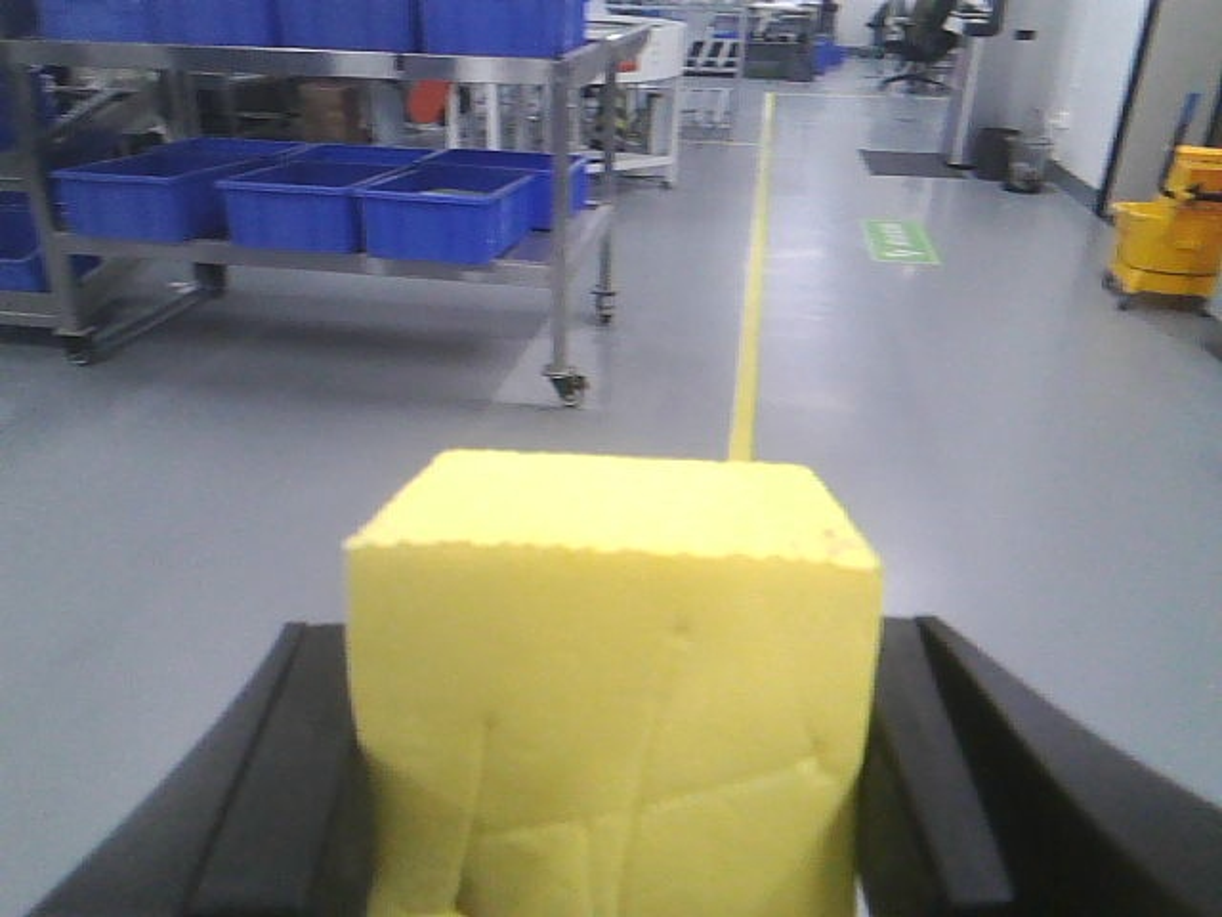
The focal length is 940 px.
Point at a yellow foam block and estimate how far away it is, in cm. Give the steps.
Pixel: (613, 654)
Edge pixels: (352, 683), (871, 683)
Size in the image = 871 − 352 = 519 px
Actual size ≈ 4.8 cm
Depth = focal length × actual size / size in the image = 940 × 4.8 / 519 = 8.7 cm
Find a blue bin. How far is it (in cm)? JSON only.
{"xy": [455, 214], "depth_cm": 227.1}
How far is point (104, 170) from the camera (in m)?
2.48
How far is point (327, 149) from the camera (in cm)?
284.1
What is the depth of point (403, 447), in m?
2.27
